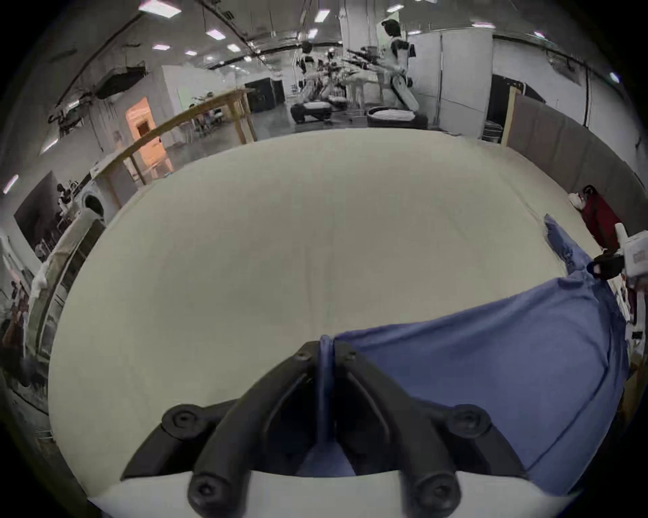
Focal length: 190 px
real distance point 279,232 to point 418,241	7.1 inches
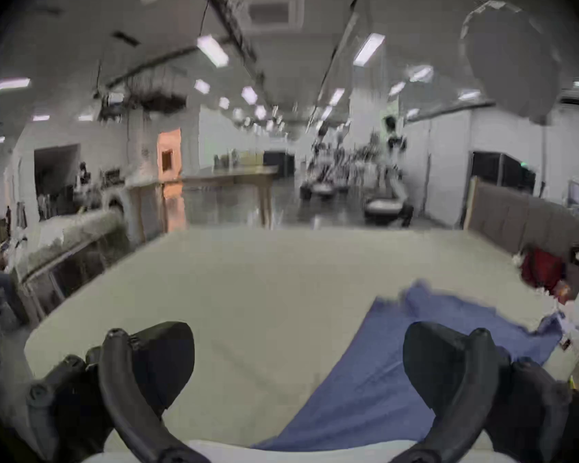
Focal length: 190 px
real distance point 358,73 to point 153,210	254.8 inches
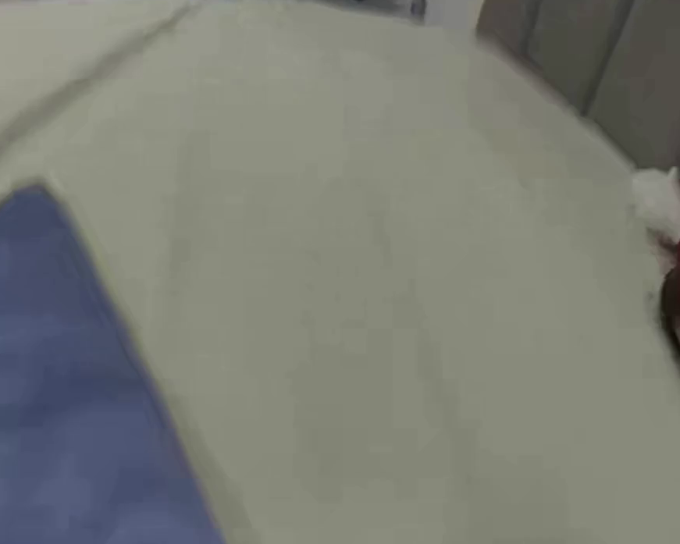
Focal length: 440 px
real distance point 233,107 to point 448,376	8.1 inches
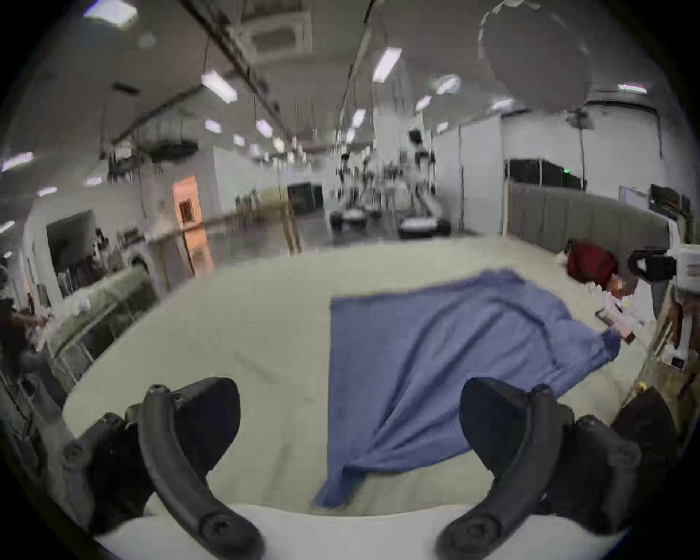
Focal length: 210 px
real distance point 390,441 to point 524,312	17.8 inches
